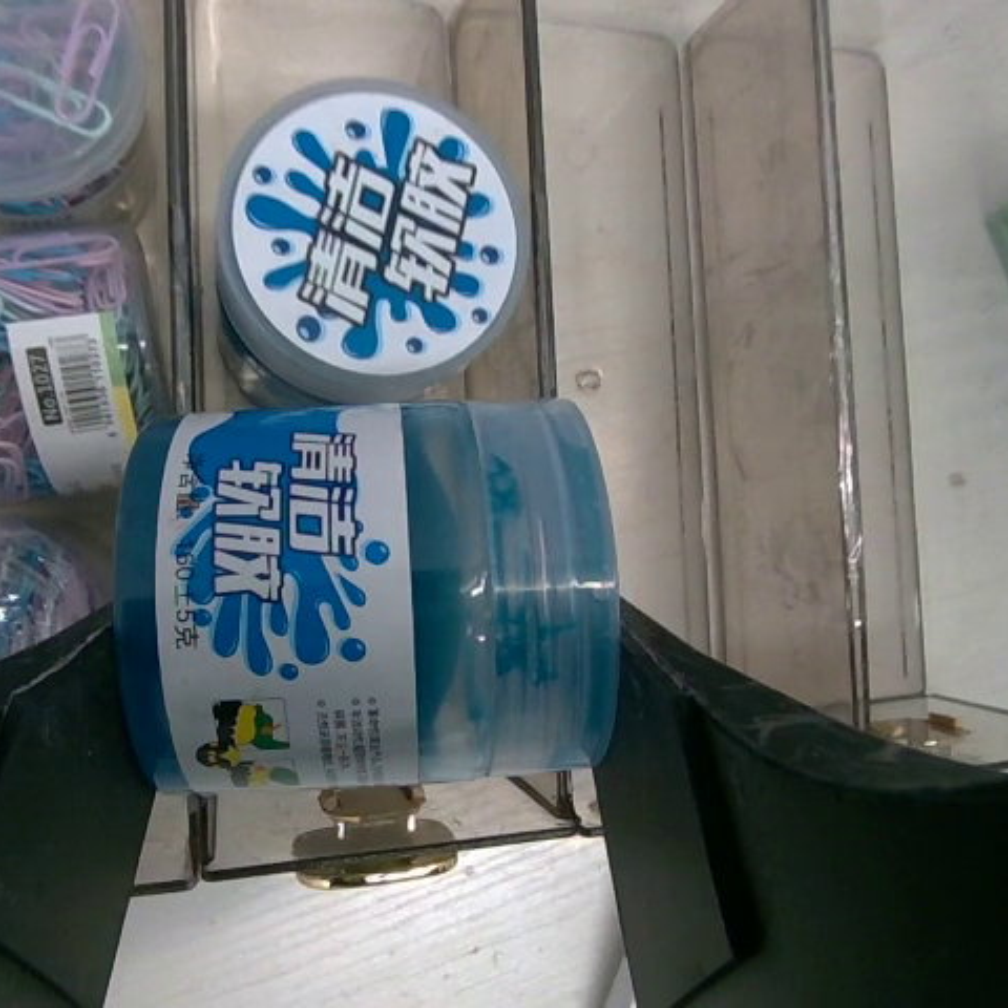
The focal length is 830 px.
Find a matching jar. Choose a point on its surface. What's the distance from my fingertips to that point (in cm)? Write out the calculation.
Where the fingertips would meet: at (378, 605), depth ≈ 14.9 cm
Matching jar: at (372, 242), depth ≈ 16.6 cm
Ahead = object depth - fingertip depth = 16.6 - 14.9 = 1.7 cm
Right of the fingertips ≈ -0.2 cm
Down from the fingertips ≈ -7.1 cm
Distance = √(ahead² + right² + down²) = √(1.7² + (-0.2)² + (-7.1)²) = 7.3 cm
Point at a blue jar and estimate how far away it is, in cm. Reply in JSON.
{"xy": [362, 599], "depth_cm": 10.6}
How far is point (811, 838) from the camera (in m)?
0.062
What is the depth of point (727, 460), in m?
0.252
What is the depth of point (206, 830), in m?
0.164
